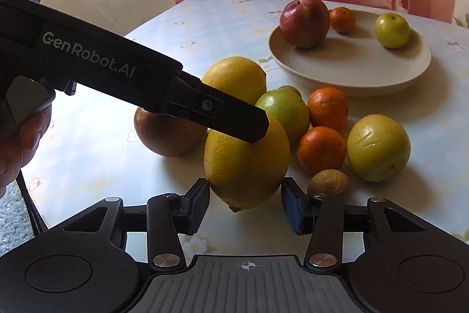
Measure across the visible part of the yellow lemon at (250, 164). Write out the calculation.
Actual size ≈ 4.5 cm
Opposite edges: (206, 175), (290, 155)
Size in the image = √((290 − 206)² + (175 − 155)²) = 86 px
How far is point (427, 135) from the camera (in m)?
0.198
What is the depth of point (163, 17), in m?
0.547
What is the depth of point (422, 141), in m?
0.194
